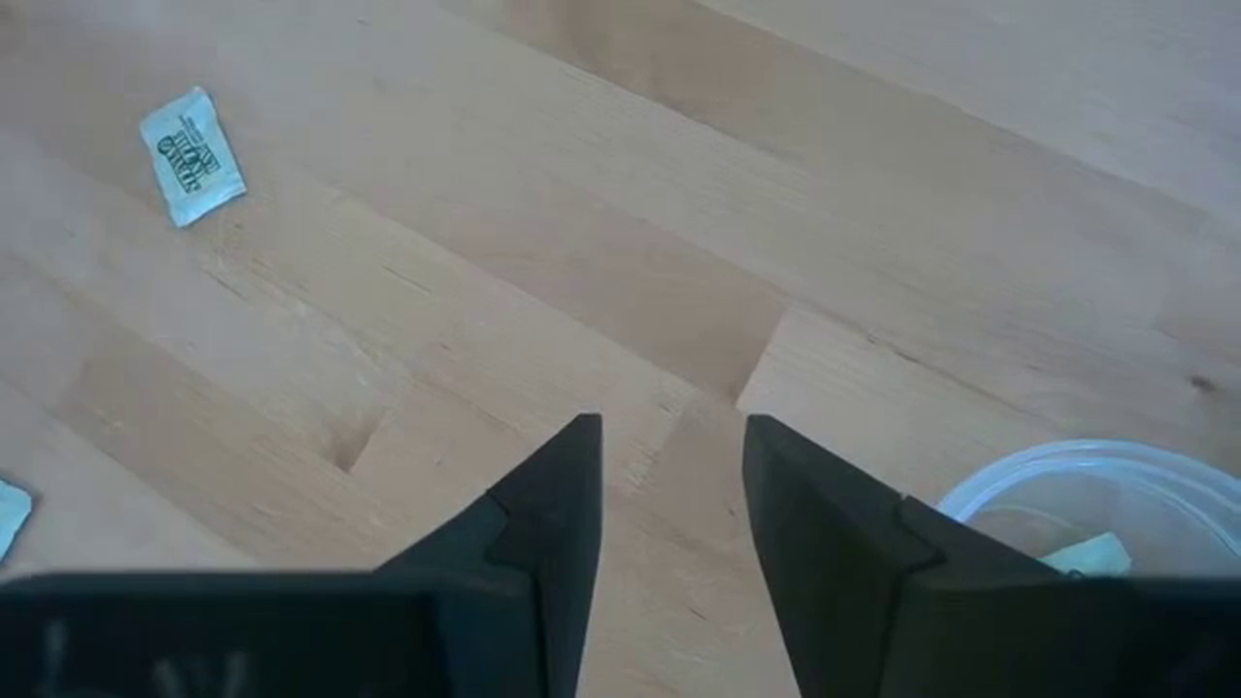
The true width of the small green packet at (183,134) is 35 mm.
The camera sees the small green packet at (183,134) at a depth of 282 mm.
